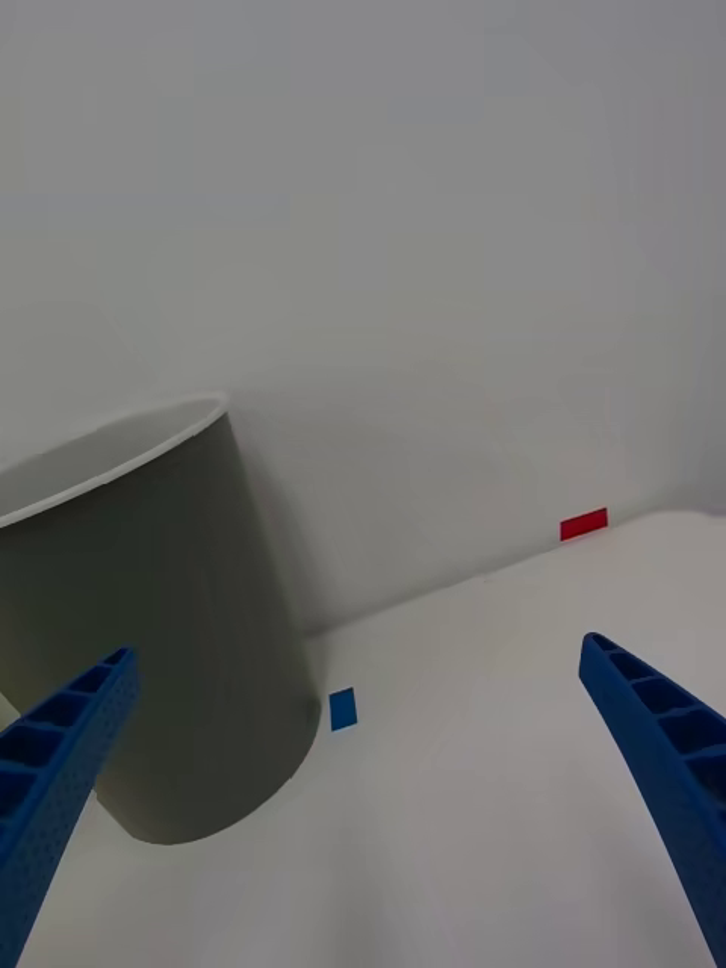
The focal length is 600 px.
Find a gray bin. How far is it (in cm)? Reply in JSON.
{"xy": [142, 637], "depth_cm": 30.3}
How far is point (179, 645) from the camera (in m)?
0.31
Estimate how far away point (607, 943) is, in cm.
24.2
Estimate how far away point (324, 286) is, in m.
0.43
